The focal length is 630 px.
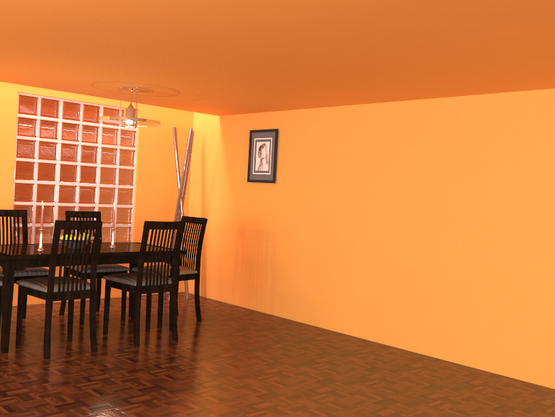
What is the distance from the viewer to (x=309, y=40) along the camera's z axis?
2.82 metres

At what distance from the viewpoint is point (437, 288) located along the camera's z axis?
13.5ft

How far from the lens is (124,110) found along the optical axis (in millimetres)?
4540

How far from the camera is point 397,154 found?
438 centimetres

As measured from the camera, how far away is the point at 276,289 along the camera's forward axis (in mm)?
5280

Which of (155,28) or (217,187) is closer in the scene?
(155,28)

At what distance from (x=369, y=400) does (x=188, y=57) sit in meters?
2.01

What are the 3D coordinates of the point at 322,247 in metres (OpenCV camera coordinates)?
(0.35, 0.30, 4.90)

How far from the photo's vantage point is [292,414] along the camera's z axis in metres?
2.94

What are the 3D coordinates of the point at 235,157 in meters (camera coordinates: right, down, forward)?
(-0.38, -0.46, 5.74)

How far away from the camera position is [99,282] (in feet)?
16.7

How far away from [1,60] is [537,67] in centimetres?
299

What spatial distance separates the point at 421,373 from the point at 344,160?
172 centimetres

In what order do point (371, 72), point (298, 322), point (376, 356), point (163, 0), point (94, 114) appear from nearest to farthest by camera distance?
point (163, 0) → point (371, 72) → point (376, 356) → point (298, 322) → point (94, 114)

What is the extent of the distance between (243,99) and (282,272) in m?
1.45

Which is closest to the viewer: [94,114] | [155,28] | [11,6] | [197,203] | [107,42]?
[11,6]

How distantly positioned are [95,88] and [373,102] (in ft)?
6.66

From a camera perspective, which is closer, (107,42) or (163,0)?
(163,0)

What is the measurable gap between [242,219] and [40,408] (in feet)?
9.67

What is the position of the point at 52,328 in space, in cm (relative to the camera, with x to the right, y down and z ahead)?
(-156, 83, 447)

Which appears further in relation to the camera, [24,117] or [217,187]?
[217,187]

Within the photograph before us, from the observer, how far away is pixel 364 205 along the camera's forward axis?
4592 millimetres

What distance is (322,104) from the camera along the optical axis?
15.7 feet
